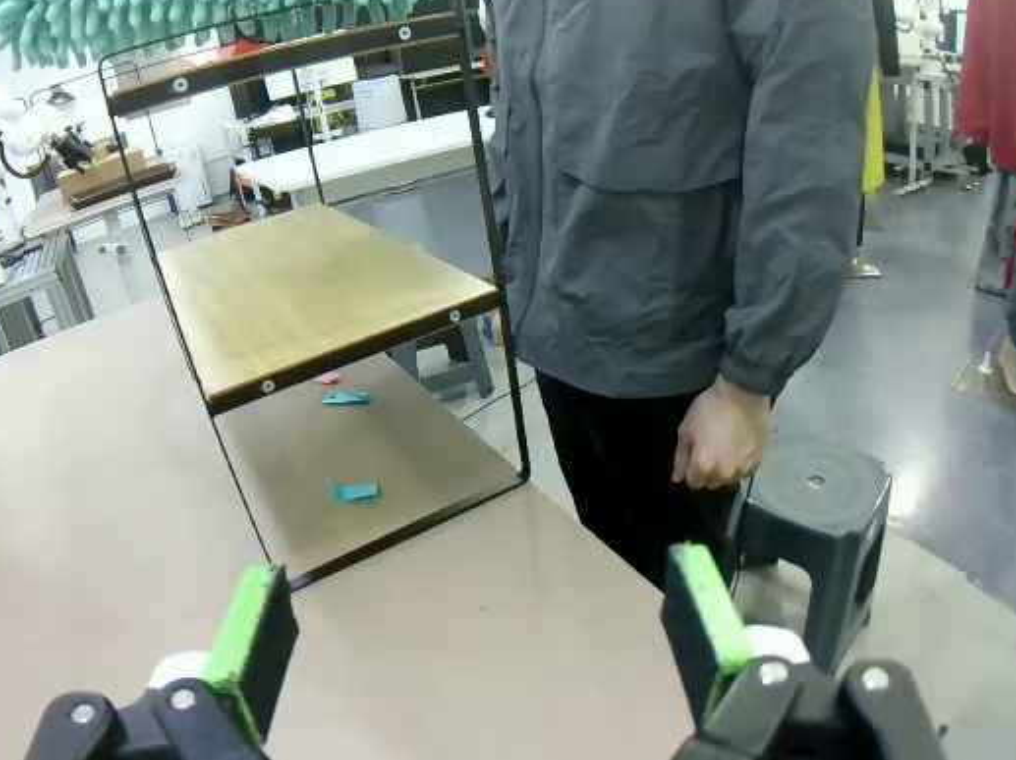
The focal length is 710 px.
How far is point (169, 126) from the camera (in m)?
5.591
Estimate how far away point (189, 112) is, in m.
5.627
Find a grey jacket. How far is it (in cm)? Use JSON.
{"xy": [684, 175], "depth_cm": 53.8}
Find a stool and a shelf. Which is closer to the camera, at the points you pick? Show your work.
Stool: at (812, 509), depth: about 103.1 cm
Shelf: at (321, 283), depth: about 53.3 cm
Depths: 53.3 < 103.1
Answer: shelf
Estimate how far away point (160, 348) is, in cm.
91.2
